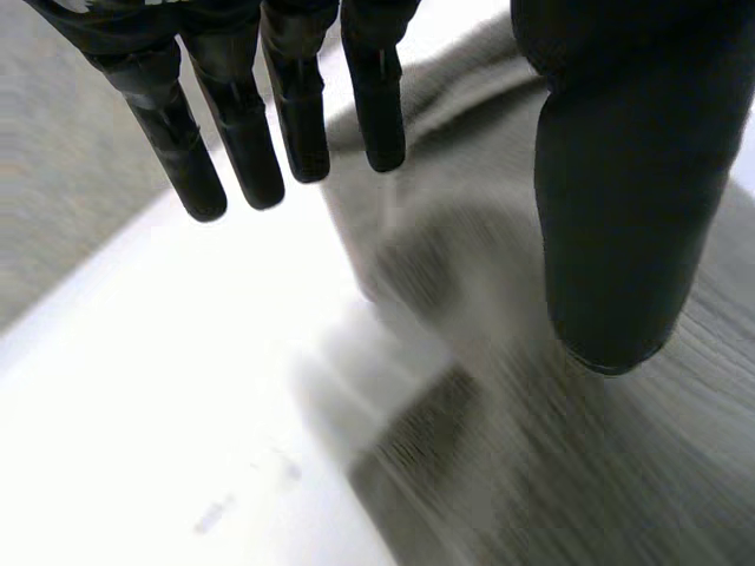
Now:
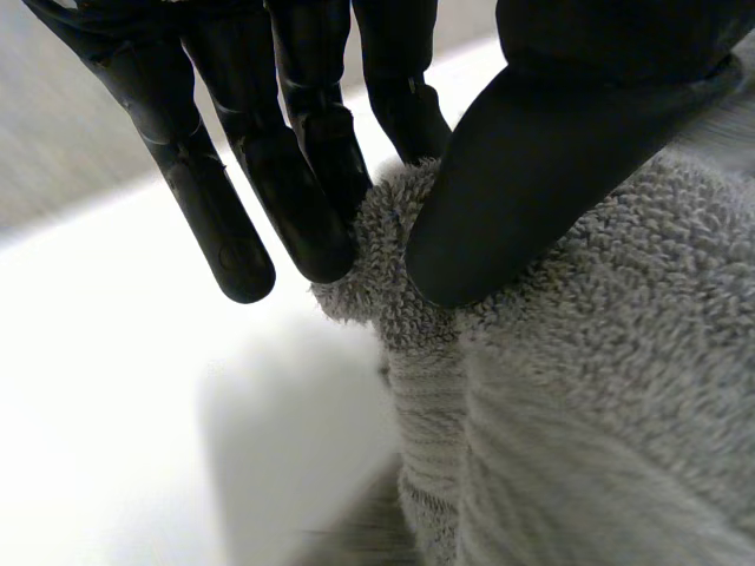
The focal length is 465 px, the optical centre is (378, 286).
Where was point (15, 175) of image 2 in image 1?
[59, 227]
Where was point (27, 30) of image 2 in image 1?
[33, 113]
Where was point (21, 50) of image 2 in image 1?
[33, 130]
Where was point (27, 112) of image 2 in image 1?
[52, 177]
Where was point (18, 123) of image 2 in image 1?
[48, 187]
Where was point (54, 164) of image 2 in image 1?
[83, 211]
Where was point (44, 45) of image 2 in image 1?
[48, 121]
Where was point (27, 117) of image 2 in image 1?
[53, 180]
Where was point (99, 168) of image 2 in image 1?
[117, 203]
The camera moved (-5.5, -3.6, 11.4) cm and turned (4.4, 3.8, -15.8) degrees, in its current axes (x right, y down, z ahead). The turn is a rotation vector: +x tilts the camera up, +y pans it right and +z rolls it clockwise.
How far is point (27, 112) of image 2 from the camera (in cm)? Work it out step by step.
Same point in image 1: (52, 177)
Lens distortion: small
With the camera's turn undone = (52, 177) rotated by (-4.4, -3.8, 15.8) degrees = (51, 119)
Parallax in x = 51 − 27 = 24 px
Pixels from centre = 51 − 378 = -327 px
Depth = (focal length × move right − pixels from centre × move ahead) / parallax = (465 × (-5.5) − (-327) × 11.4) / 24 = (-2557.5 − (-3727.8)) / 24 = 1170.3 / 24 = 48.8 cm
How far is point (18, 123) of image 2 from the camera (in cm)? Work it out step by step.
Same point in image 1: (48, 187)
Lens distortion: small
With the camera's turn undone = (48, 187) rotated by (-4.4, -3.8, 15.8) degrees = (44, 127)
Parallax in x = 44 − 18 = 26 px
Pixels from centre = 44 − 378 = -334 px
Depth = (focal length × move right − pixels from centre × move ahead) / parallax = (465 × (-5.5) − (-334) × 11.4) / 26 = (-2557.5 − (-3807.6)) / 26 = 1250.1 / 26 = 48.1 cm
